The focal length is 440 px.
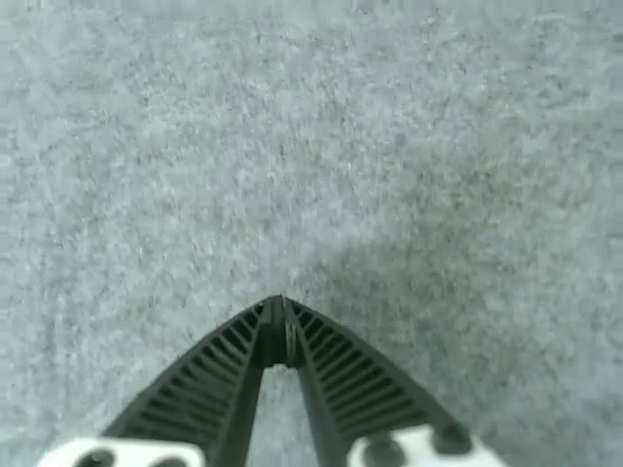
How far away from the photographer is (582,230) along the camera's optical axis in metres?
0.18

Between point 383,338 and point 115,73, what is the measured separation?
0.20m

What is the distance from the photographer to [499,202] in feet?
0.62

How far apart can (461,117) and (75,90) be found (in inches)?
7.88

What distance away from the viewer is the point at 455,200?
19.3 centimetres

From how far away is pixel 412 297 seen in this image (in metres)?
0.18

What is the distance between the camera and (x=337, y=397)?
0.09 metres

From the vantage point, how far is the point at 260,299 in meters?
0.18

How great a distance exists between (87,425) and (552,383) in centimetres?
17.5

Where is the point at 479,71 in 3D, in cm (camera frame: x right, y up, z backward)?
(8.4, 8.1, -21.8)

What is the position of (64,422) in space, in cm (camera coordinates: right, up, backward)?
(-9.4, -7.2, -17.0)

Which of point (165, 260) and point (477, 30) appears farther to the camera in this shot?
point (477, 30)

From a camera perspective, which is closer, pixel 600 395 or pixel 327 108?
pixel 600 395

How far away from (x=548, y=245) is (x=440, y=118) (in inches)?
2.97

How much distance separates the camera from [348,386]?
9.3 centimetres

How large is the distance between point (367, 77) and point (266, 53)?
56 mm

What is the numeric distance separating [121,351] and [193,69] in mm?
147

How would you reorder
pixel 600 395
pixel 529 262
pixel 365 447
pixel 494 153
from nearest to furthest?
1. pixel 365 447
2. pixel 600 395
3. pixel 529 262
4. pixel 494 153

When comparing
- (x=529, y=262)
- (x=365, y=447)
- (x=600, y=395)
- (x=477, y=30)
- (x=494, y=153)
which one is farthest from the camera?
(x=477, y=30)

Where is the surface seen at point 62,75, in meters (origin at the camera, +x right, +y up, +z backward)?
(-0.135, 0.087, -0.241)

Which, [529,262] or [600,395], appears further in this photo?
[529,262]

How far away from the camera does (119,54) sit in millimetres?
244

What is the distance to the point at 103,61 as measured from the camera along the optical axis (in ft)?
0.80
